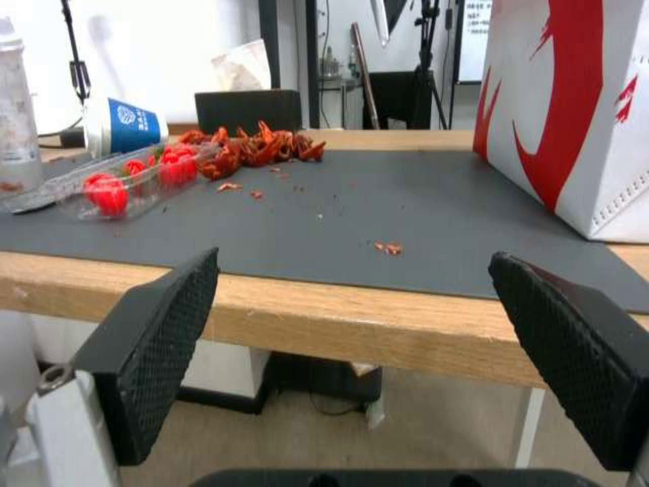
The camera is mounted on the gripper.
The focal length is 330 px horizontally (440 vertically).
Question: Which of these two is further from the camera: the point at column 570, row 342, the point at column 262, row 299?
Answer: The point at column 262, row 299.

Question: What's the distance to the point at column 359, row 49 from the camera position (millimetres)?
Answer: ~2449 millimeters.

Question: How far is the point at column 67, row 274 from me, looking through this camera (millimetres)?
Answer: ~243 millimeters.

